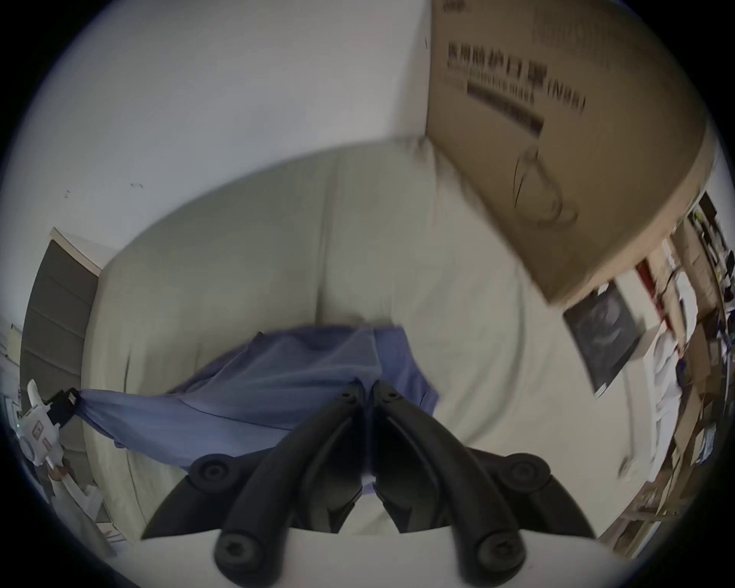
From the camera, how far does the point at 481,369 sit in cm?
24.2

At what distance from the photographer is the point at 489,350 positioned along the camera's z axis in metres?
0.251

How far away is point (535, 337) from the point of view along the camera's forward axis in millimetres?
251

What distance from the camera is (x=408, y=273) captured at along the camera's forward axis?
311 mm

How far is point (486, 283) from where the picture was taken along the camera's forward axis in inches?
11.61

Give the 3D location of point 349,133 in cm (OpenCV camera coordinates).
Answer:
(-5.0, -45.1, 50.2)

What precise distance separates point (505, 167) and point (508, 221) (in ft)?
0.327

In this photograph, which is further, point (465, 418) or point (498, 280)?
point (498, 280)

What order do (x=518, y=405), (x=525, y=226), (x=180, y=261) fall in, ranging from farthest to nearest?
1. (x=180, y=261)
2. (x=525, y=226)
3. (x=518, y=405)

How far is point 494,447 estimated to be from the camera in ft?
0.640

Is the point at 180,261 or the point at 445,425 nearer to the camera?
the point at 445,425

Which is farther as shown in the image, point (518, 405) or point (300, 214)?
point (300, 214)

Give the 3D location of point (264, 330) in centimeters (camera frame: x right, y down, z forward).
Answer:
(-14.7, 5.1, 28.7)

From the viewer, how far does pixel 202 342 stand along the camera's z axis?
28.4 centimetres

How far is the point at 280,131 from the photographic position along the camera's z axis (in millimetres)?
441

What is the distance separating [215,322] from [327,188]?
0.332 meters

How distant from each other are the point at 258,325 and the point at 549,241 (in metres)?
0.457

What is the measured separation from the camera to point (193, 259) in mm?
366

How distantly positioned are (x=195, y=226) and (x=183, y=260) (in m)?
0.106

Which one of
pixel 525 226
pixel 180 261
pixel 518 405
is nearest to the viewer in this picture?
pixel 518 405

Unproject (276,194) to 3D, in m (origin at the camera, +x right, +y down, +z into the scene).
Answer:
(-0.200, -0.222, 0.423)

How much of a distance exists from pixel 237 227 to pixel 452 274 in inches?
16.48

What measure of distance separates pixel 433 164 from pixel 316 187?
0.276 m
